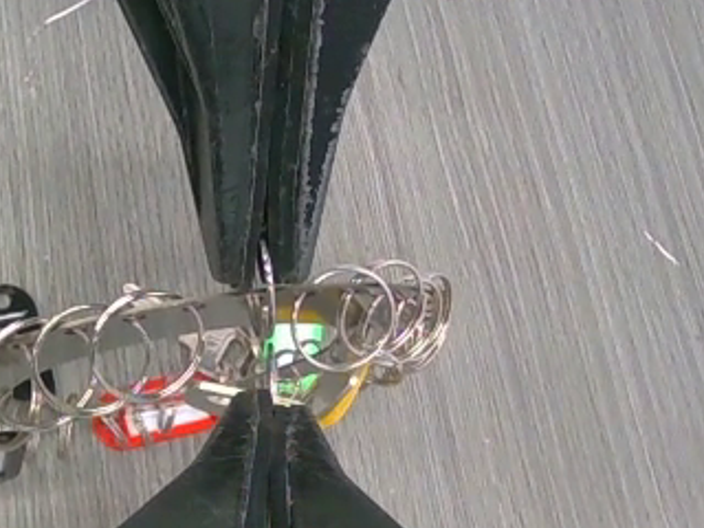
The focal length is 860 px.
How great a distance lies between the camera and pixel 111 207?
320 millimetres

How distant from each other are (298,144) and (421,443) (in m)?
0.227

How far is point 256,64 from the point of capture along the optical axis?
12.3 centimetres

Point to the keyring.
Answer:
[192,304]

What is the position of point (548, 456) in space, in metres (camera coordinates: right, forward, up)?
(0.082, 0.362, -0.080)

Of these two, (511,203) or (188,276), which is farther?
(511,203)

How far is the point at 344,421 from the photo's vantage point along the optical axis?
0.329 metres

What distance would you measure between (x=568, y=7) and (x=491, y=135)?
0.100 m

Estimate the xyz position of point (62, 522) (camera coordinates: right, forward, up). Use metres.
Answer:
(-0.096, 0.275, -0.086)

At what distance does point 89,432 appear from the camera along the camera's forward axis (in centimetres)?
28.9

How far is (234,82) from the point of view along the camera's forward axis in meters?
0.124

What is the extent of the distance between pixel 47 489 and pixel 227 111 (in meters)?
0.197

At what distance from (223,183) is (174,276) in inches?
7.55

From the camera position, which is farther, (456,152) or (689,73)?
(689,73)

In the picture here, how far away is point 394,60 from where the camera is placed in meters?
0.402

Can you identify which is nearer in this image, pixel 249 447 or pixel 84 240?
pixel 249 447

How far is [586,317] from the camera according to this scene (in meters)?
0.396

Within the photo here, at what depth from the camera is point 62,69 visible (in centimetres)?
33.1
